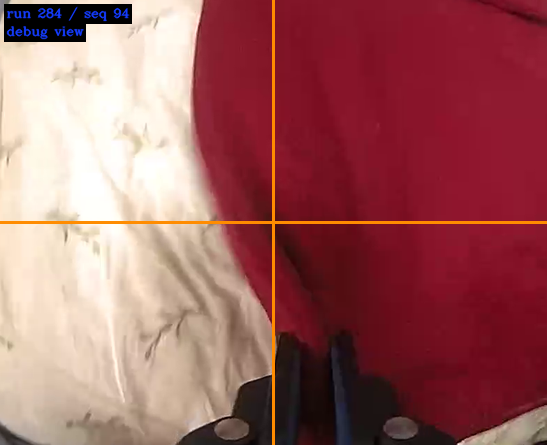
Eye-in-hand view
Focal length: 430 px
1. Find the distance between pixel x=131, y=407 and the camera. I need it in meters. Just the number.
0.128
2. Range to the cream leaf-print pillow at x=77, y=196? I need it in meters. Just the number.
0.152
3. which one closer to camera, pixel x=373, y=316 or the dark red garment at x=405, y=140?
pixel x=373, y=316
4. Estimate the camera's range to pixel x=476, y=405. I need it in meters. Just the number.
0.136
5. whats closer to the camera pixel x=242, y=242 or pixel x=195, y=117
pixel x=242, y=242
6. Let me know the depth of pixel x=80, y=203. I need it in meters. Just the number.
0.151
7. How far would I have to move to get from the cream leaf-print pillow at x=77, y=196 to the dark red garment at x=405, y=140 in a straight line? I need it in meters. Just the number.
0.141
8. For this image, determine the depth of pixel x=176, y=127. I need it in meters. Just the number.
0.169
